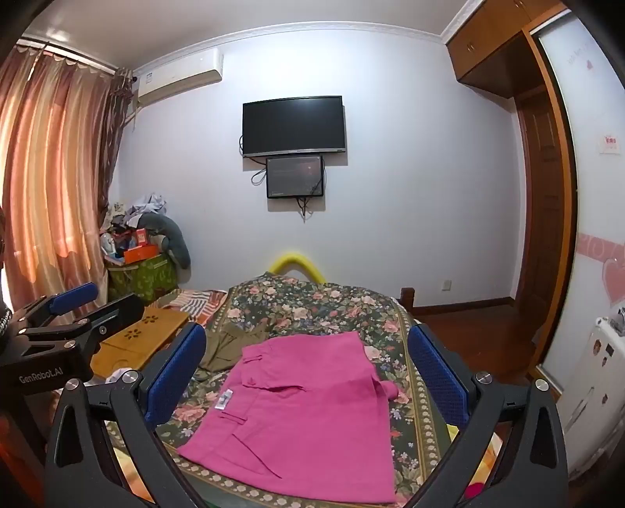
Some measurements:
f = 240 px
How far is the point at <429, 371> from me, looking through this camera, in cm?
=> 9.2 centimeters.
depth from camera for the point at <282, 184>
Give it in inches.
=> 62.9 inches.
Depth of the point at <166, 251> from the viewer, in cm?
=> 167.9 centimeters.
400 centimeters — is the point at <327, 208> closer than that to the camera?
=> Yes.
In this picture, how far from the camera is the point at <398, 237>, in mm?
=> 1710 millimeters.
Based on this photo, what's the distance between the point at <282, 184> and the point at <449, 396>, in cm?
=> 164.3 centimeters.
